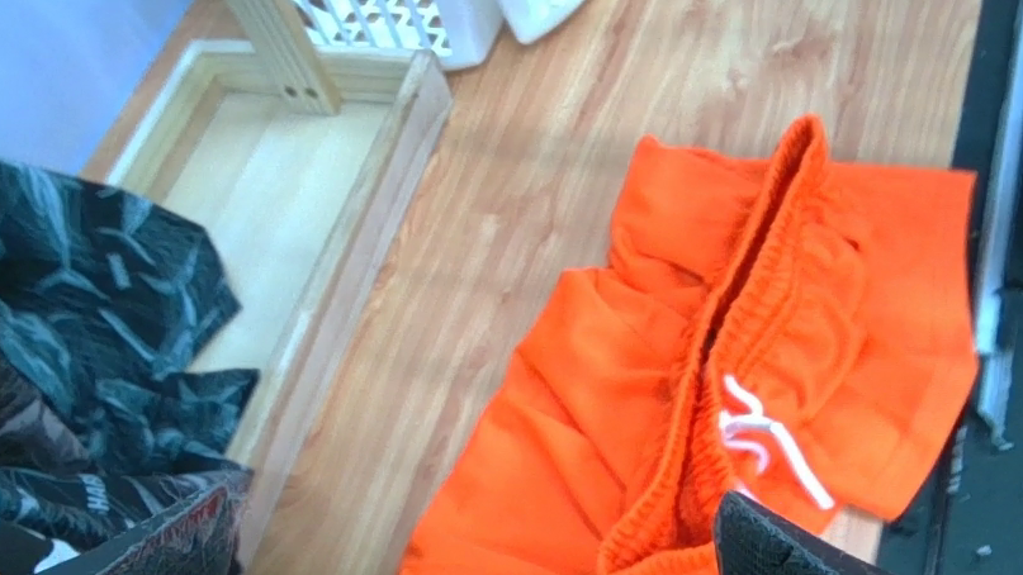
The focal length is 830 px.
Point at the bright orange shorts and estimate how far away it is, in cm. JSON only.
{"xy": [772, 303], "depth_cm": 45.6}
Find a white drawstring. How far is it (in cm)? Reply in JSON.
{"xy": [733, 423], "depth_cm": 44.0}
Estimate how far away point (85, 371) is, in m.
0.599
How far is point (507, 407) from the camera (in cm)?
51.8
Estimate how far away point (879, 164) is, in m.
0.545
